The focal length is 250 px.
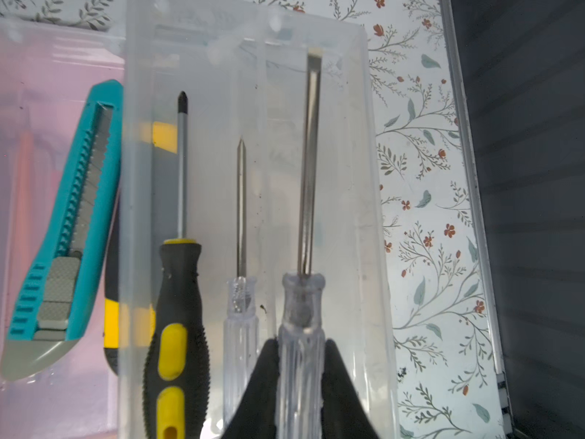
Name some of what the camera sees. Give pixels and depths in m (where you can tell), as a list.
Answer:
- black-yellow screwdriver (178, 323): 0.107 m
- clear flathead (302, 304)
- thin clear screwdriver (241, 304)

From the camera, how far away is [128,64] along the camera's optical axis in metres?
0.112

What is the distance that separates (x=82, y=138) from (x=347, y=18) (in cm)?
30.9

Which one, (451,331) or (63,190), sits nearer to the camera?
(63,190)

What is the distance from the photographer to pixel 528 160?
1.011 ft

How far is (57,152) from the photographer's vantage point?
8.38 inches

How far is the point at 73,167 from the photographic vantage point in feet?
0.479

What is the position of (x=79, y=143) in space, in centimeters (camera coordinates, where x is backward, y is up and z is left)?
(-14.8, 4.2, 12.5)

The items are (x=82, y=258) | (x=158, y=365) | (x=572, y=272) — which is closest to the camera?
(x=158, y=365)

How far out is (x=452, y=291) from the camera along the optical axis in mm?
295

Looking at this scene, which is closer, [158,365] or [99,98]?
[158,365]

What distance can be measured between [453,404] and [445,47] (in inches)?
16.94

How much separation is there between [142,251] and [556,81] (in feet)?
1.453

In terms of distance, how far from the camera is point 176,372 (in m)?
0.101

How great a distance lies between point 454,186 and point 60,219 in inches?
15.03

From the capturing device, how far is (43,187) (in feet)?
0.685

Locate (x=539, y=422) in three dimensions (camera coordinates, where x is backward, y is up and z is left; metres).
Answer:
(-0.320, -0.252, -0.329)

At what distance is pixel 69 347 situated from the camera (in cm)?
13.6
